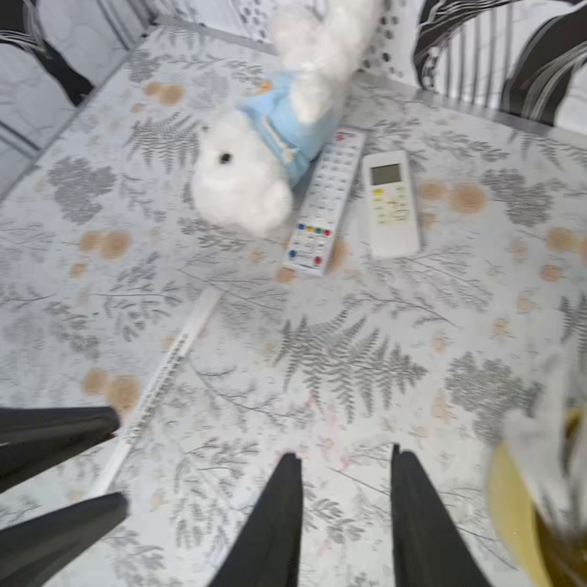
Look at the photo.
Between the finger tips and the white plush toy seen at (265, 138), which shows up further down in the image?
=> the finger tips
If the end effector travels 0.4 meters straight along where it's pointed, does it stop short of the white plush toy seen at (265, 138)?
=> no
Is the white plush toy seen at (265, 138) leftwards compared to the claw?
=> yes
